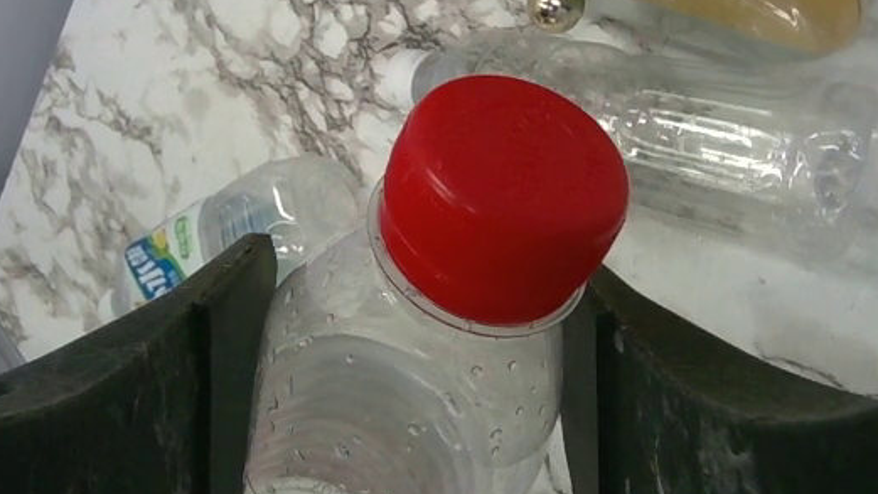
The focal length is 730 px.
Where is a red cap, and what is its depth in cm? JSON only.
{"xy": [506, 176], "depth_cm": 10.4}
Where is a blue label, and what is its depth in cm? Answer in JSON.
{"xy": [154, 268], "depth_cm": 41.2}
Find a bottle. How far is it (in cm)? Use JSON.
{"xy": [406, 378], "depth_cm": 11.8}
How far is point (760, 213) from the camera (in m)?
0.296
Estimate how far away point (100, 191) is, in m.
0.560
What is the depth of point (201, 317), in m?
0.101
